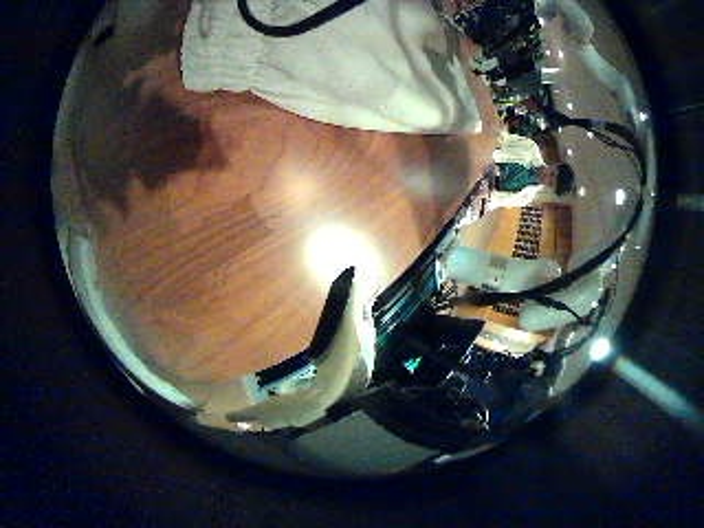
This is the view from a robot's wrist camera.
Q1. Tell me: the point at (394,232) or the point at (309,289), which is nearer the camera? Tell me briefly.
A1. The point at (309,289) is closer.

Q2. Tell me: the point at (309,205) or the point at (421,247), which is nearer the camera? Tell me briefly.
A2. The point at (309,205) is closer.

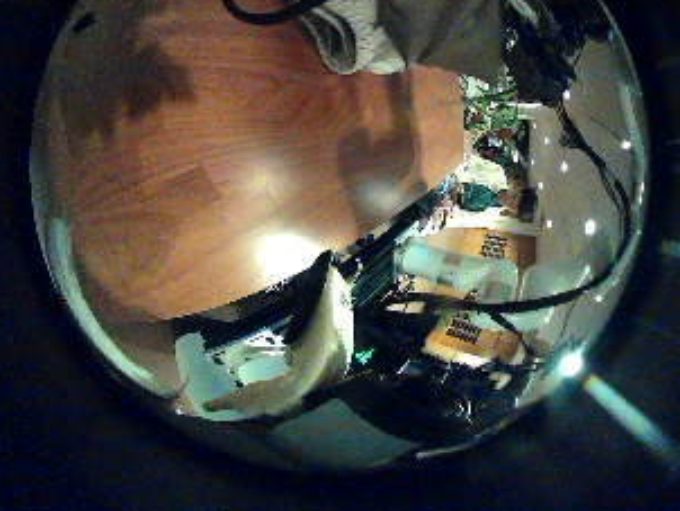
Q3. Tell me: the point at (302,100) or the point at (194,82), which is nearer the camera? Tell me briefly.
A3. The point at (194,82) is closer.

Q4. Tell me: the point at (386,210) or the point at (336,185), which is nearer the camera? Tell me briefly.
A4. The point at (336,185) is closer.

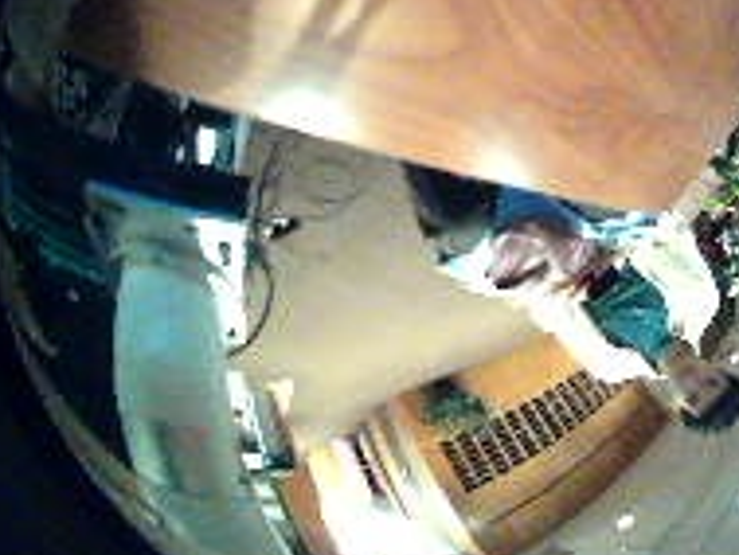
Q5. Tell me: the point at (565,220) or the point at (471,134), which is nearer the camera? Tell me briefly.
A5. The point at (471,134) is closer.

Q6. Tell me: the point at (306,252) or the point at (678,283), which is nearer the camera? Tell me briefly.
A6. The point at (678,283) is closer.

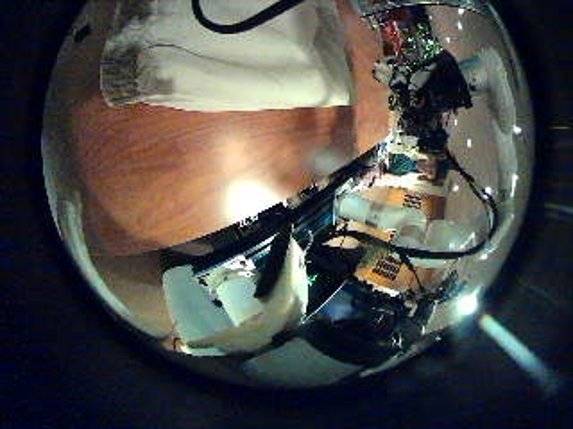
Q7. Tell me: the point at (224,124) or the point at (391,183), which is nearer the camera? Tell me briefly.
A7. The point at (224,124) is closer.

Q8. Tell me: the point at (321,138) or the point at (197,167), which is nearer the camera? Tell me briefly.
A8. The point at (197,167) is closer.

